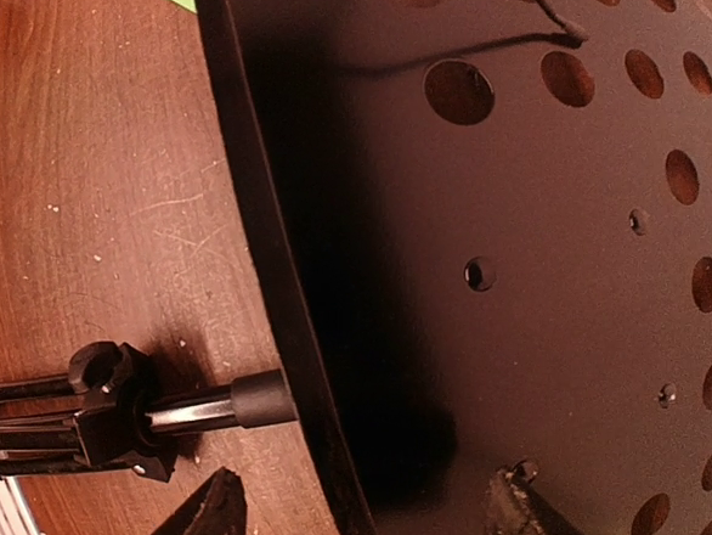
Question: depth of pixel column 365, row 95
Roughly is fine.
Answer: around 11 cm

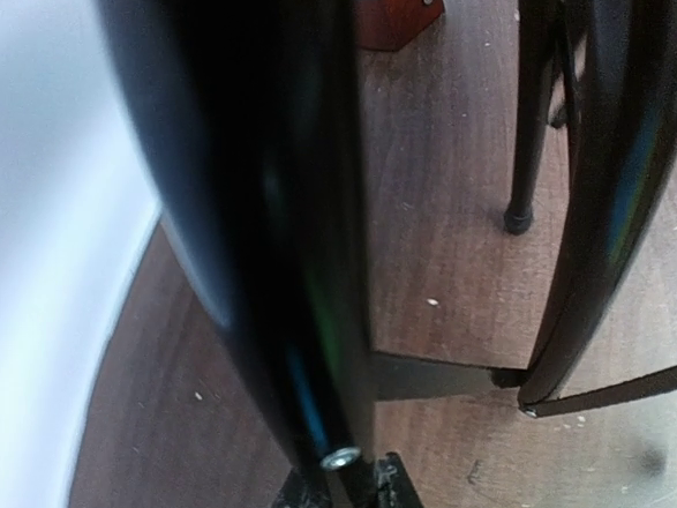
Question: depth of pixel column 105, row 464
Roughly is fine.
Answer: around 26 cm

